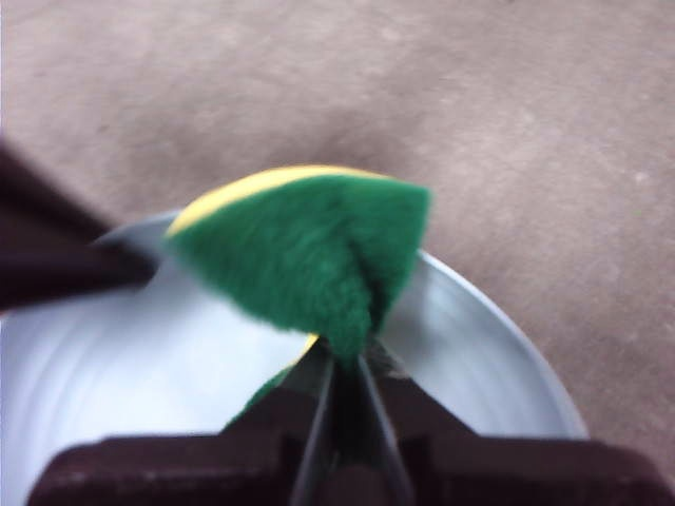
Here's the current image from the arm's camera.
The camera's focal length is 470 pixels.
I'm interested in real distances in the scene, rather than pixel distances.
distance between the spot at (481, 34) and the spot at (218, 206): 0.270 m.
the spot at (64, 199) vs the spot at (104, 480) closest: The spot at (104, 480).
the spot at (43, 190) camera depth: 0.152 m.
